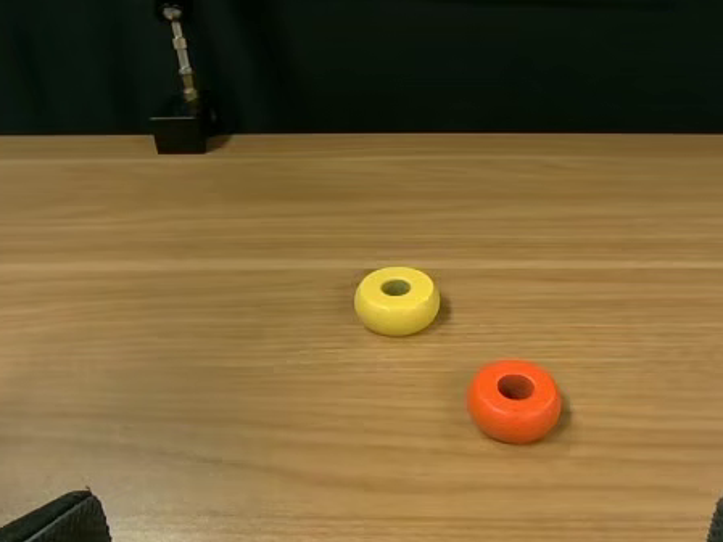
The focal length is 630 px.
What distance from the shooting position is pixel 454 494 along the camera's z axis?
264 millimetres

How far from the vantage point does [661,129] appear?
2.231ft

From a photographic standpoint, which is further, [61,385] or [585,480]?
[61,385]

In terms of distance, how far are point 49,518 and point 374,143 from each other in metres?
0.532

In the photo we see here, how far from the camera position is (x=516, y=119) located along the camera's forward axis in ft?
2.300

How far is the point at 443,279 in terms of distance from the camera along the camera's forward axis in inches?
15.77

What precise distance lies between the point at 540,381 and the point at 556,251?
15.6 cm

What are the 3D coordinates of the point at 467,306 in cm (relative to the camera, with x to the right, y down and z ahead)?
(6.5, 2.2, 37.6)

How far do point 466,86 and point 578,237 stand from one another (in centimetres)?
31.5

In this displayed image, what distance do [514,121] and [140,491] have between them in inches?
22.44

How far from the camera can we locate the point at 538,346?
0.340m

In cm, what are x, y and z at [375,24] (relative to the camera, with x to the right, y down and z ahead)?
(1.7, -26.1, 67.4)

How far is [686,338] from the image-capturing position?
33.8 centimetres

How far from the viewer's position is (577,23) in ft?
2.103

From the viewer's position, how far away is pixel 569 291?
381 millimetres

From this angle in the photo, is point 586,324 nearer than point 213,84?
Yes

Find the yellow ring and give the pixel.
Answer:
(396, 301)

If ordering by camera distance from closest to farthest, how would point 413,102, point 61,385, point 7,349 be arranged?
1. point 61,385
2. point 7,349
3. point 413,102
